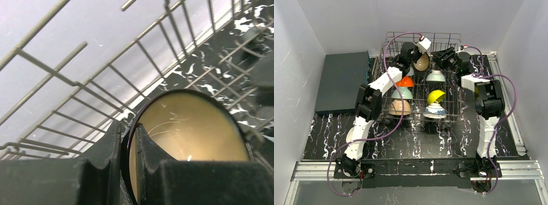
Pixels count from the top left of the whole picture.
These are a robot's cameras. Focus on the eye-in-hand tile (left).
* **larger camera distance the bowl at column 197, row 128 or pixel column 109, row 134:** bowl at column 197, row 128
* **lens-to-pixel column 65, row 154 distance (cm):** 30.5
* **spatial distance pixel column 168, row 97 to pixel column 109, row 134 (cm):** 6.6
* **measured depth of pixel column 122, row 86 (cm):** 35.5
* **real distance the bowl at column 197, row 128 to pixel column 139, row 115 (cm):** 6.9
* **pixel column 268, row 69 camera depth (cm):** 8.7
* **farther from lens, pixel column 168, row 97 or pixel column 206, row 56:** pixel column 206, row 56
